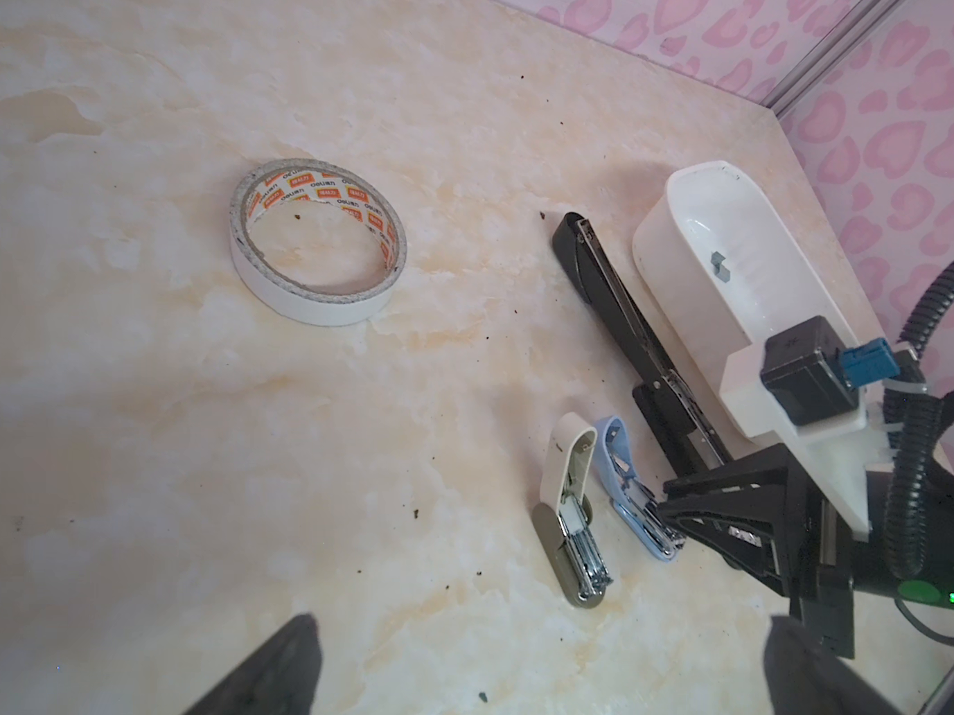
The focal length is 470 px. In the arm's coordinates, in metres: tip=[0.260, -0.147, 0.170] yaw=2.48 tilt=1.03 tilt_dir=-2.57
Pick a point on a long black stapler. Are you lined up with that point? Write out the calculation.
Long black stapler: pixel (599, 278)
Going straight down, the gripper lands at: (366, 640)
Error right in the image: about 0.132 m
Error up in the image: about 0.229 m
Image right, in the arm's axes = (cos(yaw), sin(yaw)) = (cos(2.48), sin(2.48)) = (-0.789, 0.614)
Image up, in the arm's axes = (-sin(yaw), cos(yaw)) = (-0.614, -0.789)
Move = error right * image right + error up * image up = 0.132 * (-0.789, 0.614) + 0.229 * (-0.614, -0.789) = (-0.245, -0.100) m
Target = tip + move = (0.260, -0.147) + (-0.245, -0.100) = (0.015, -0.247) m
Distance to move = sqrt((-0.245)^2 + (-0.100)^2) = 0.265 m
Lined up (within 0.02 m)? 0.265 >= 0.02, so no
